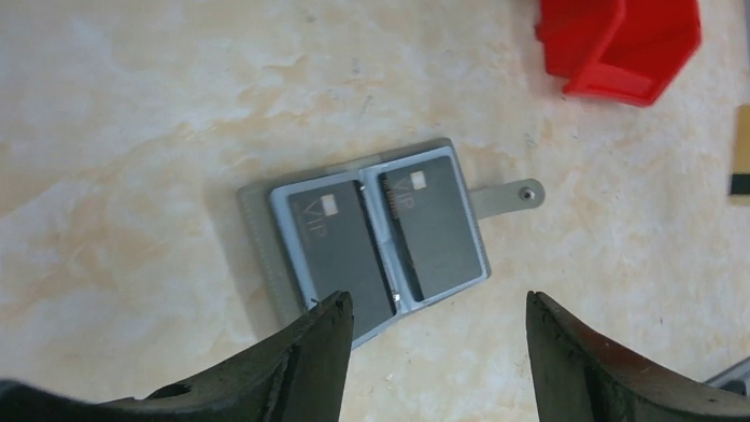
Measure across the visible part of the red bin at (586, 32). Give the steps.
Real size ≈ 13.2 cm
Edges: (543, 45), (697, 45)
Size in pixels = 697 − 543 = 154 px
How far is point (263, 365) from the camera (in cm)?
8.7
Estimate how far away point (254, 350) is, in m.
0.097
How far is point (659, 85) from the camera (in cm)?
41.1
